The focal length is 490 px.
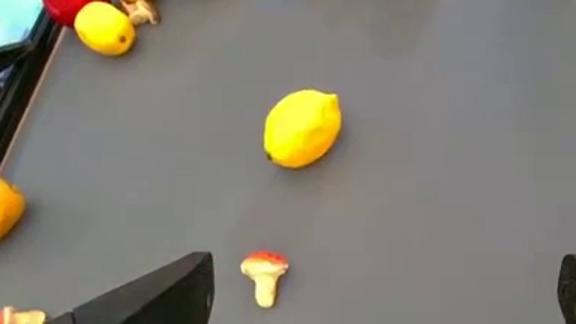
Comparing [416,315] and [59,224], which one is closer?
[416,315]

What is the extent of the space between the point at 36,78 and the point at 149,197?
0.247 metres

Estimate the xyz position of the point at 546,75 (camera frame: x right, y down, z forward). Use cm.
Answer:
(21.1, -7.1, 37.7)

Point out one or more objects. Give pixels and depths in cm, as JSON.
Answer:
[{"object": "lemon", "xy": [302, 126], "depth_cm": 36.9}]

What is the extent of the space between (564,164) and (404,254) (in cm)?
13.4

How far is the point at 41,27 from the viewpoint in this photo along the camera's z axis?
0.605m

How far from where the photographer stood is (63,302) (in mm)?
398

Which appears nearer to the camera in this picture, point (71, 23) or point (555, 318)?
point (555, 318)

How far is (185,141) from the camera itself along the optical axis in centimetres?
45.7

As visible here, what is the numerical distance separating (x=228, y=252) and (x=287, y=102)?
0.124 metres

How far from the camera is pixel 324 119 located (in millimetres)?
372

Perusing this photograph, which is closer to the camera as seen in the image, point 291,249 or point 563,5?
point 291,249

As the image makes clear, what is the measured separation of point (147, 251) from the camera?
1.314 feet

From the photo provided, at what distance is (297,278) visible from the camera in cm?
34.6

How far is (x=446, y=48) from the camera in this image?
42.6 cm

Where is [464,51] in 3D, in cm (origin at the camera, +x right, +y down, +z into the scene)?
(15.6, -9.7, 41.8)

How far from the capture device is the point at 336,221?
0.362m

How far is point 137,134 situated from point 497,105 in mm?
327
